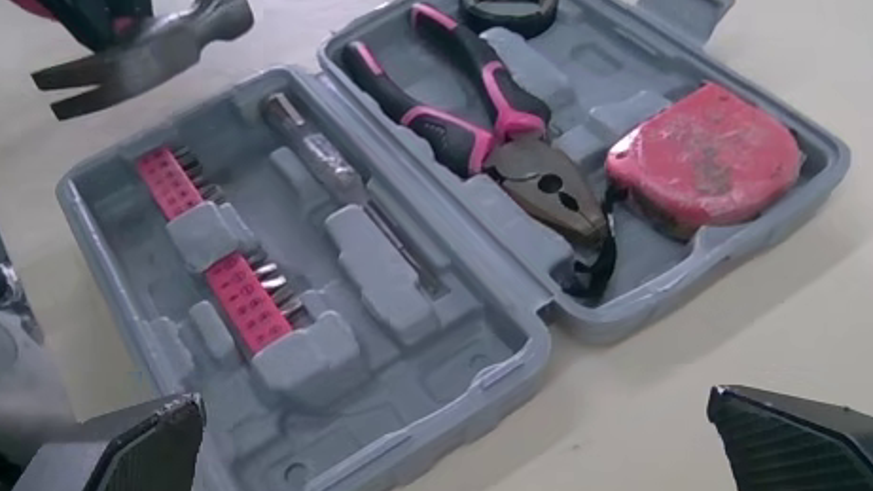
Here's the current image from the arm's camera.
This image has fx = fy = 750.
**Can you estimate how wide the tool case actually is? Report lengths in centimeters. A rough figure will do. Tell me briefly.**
The tool case is approximately 25 cm in width.

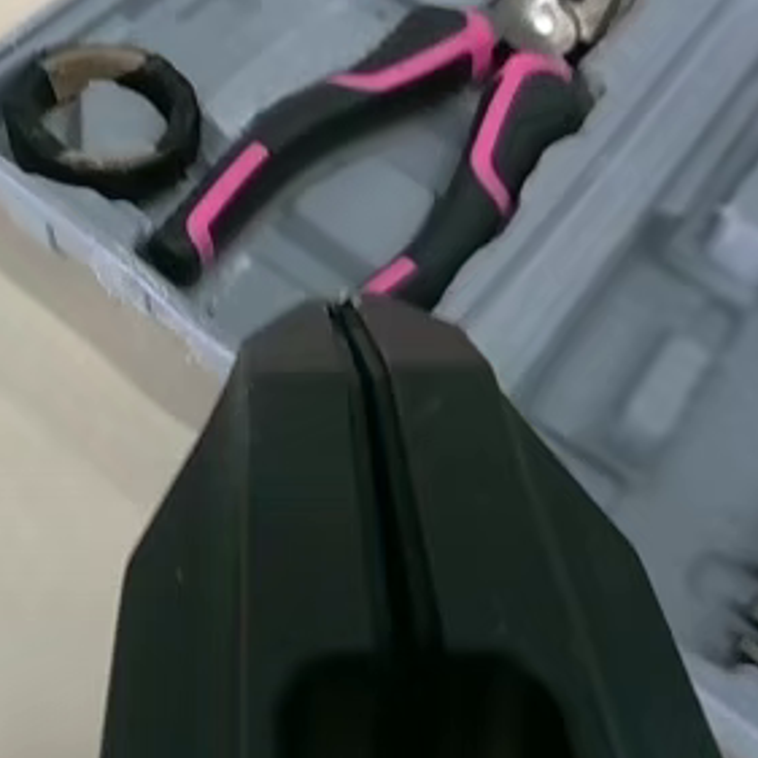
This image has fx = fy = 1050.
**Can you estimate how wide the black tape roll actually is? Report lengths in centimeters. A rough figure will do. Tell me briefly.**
The black tape roll is approximately 4 cm in width.

